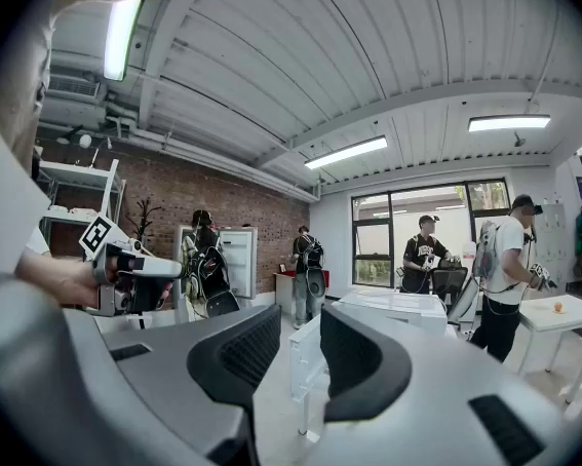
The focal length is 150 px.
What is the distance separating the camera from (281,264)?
11.378 feet

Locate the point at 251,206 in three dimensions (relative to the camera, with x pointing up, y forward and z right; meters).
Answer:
(0.505, 2.961, -0.760)

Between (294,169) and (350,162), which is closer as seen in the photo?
(350,162)

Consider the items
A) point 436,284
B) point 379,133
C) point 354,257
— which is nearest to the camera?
point 436,284

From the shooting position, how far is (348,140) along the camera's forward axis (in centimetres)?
206.7

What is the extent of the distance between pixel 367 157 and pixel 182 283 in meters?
3.406

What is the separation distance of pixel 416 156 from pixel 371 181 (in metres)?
1.103

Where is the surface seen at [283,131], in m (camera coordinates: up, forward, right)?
(1.460, 2.011, -0.124)

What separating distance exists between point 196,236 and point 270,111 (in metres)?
1.677

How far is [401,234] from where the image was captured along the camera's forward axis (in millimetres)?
2948

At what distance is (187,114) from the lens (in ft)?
5.058

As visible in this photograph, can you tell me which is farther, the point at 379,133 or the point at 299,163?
the point at 299,163

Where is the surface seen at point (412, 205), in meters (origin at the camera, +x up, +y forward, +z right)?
(0.603, 2.826, 2.666)

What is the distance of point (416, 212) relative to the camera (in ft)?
9.071

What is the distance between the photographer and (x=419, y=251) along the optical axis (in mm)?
1603

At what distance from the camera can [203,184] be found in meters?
2.283

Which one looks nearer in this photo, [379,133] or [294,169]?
[379,133]

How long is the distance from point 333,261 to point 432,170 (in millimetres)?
3010

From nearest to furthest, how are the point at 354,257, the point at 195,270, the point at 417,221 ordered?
the point at 195,270 < the point at 417,221 < the point at 354,257

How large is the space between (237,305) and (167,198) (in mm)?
1781

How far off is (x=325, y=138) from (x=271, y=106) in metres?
0.797

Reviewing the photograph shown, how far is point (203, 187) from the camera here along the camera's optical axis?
228.7cm

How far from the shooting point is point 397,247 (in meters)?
2.986
